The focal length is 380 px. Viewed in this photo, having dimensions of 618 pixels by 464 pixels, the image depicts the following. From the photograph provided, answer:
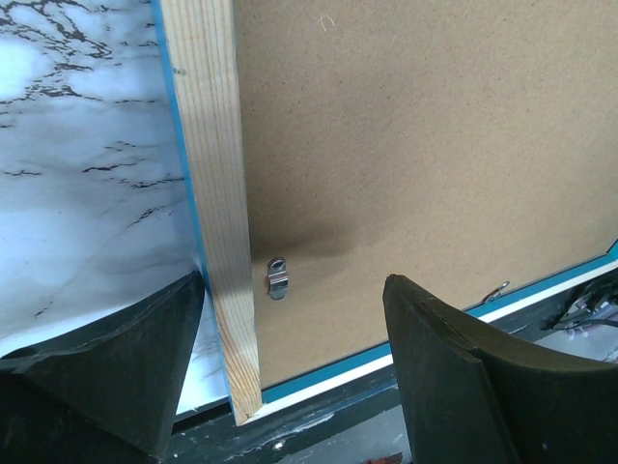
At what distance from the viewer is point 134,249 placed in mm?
129

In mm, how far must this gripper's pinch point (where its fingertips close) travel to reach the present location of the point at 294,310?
47

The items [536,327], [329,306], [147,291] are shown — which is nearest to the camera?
[147,291]

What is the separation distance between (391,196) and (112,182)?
0.110 meters

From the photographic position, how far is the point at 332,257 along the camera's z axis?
0.177m

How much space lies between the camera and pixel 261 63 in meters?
0.106

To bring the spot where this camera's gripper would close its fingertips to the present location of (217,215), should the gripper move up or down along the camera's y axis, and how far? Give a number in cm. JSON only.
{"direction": "up", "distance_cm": 2.6}

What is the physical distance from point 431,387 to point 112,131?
0.107 metres

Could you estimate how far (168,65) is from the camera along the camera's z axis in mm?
90

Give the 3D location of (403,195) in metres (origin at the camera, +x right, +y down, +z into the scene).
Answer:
(0.041, -0.018, 0.170)

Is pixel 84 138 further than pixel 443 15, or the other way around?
pixel 443 15

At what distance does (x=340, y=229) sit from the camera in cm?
16.6

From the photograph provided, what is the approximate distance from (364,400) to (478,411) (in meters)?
0.281

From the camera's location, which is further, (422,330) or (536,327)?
(536,327)

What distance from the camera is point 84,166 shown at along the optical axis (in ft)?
0.343

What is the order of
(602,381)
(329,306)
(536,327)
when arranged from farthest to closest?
(536,327), (329,306), (602,381)

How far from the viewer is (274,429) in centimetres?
28.8

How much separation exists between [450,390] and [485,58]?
0.394ft

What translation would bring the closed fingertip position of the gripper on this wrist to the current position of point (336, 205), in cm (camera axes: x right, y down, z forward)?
(1.7, -3.2, 0.7)

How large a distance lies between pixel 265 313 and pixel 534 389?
14.2 cm

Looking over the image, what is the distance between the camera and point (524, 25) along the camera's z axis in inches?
5.40

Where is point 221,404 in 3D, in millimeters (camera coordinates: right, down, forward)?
(-56, 104, 232)

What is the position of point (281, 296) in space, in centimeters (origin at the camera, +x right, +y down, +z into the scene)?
(-1.4, 2.8, 17.8)

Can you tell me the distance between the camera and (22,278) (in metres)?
0.118

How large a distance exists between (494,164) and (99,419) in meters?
0.186

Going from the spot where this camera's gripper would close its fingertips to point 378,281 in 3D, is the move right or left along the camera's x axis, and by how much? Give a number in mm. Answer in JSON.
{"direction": "right", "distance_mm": 43}
